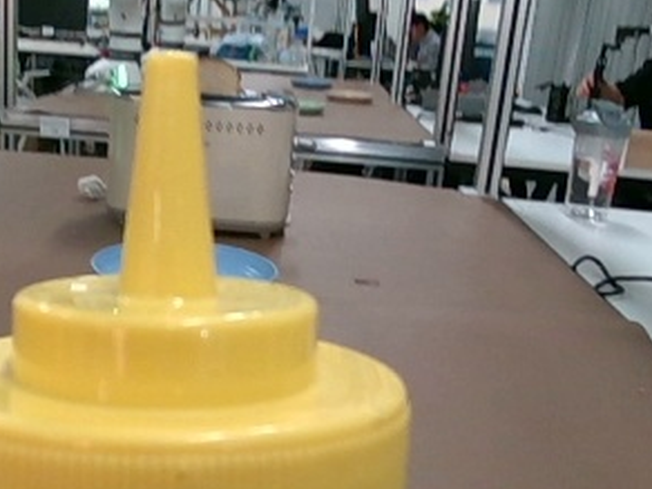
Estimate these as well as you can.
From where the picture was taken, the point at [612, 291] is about 1110 mm away.
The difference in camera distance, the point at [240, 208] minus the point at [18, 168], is -325 mm.
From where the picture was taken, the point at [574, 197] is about 1600 mm away.
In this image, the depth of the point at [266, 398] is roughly 87 mm.
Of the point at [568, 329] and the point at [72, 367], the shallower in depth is the point at [72, 367].
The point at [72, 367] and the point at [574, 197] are 1590 mm apart.
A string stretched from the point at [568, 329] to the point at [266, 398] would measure 886 mm.
